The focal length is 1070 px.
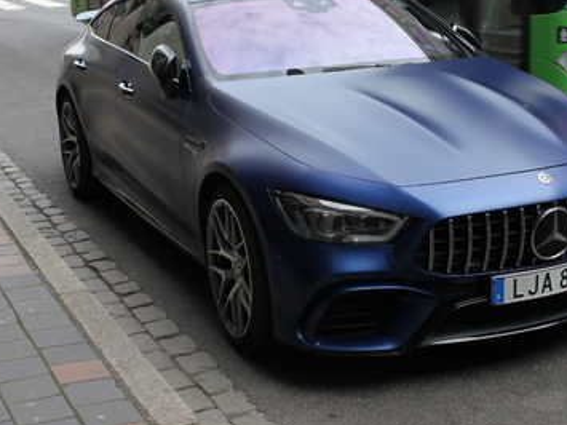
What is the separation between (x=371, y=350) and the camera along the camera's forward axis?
395 centimetres

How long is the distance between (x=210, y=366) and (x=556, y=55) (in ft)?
15.2

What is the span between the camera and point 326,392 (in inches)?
162

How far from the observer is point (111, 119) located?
6.12 m

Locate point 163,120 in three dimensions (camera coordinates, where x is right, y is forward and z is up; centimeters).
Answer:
(-57, 517, 44)

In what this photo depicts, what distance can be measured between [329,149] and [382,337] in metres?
0.74

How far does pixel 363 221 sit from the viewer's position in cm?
386

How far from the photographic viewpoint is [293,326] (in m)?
4.03

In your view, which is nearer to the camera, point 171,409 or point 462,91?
point 171,409

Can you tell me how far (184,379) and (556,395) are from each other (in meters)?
1.44

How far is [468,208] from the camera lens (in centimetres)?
384

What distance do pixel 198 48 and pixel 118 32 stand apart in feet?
4.25

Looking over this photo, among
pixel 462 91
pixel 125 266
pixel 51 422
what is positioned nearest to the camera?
pixel 51 422

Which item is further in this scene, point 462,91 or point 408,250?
point 462,91

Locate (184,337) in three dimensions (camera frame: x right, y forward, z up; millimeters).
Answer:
(-430, 4722, -546)

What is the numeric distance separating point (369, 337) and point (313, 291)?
0.93 ft

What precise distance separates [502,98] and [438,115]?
41 cm

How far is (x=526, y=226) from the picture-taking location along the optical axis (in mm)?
3915

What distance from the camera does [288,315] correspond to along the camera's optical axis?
13.2 ft

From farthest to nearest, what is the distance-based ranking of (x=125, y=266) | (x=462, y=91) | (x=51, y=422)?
1. (x=125, y=266)
2. (x=462, y=91)
3. (x=51, y=422)

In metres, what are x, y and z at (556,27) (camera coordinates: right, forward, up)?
(2.06, 7.93, 1.39)

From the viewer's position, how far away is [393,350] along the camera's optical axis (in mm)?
3935
